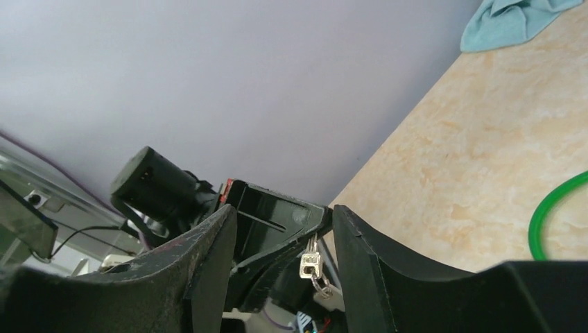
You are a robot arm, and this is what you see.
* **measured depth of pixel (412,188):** 23.4 inches
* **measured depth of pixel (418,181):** 23.2 inches
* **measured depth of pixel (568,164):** 15.3 inches
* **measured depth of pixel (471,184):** 19.3 inches
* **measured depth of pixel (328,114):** 30.2 inches
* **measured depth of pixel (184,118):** 27.9 inches
